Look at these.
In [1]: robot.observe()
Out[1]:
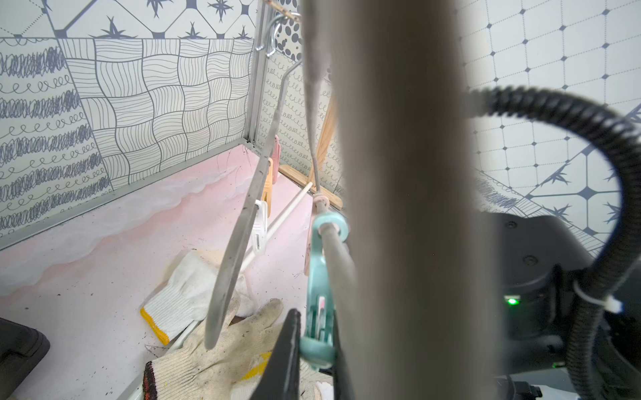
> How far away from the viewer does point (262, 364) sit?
The camera is 13.2 in from point (262, 364).
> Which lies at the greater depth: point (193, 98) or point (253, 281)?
That would be point (193, 98).
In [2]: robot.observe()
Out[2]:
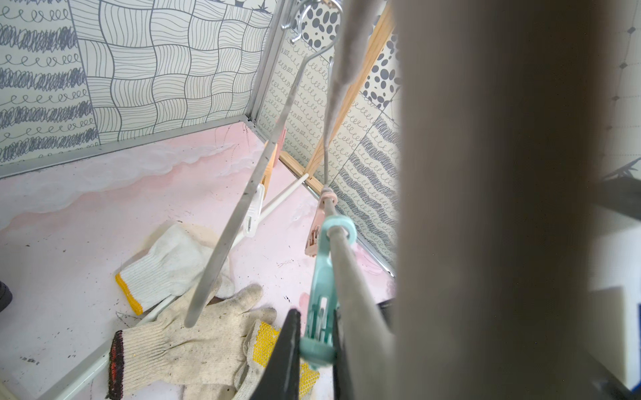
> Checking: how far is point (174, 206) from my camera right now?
Point (174, 206) sits about 17.1 in away.
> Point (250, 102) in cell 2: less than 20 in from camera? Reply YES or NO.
NO.
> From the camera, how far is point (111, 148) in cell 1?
17.1 in from the camera.
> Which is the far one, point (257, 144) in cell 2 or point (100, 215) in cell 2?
Point (257, 144) in cell 2 sits farther back.
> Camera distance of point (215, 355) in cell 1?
Looks like 12.6 in.
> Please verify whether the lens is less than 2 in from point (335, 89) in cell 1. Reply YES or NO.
NO.
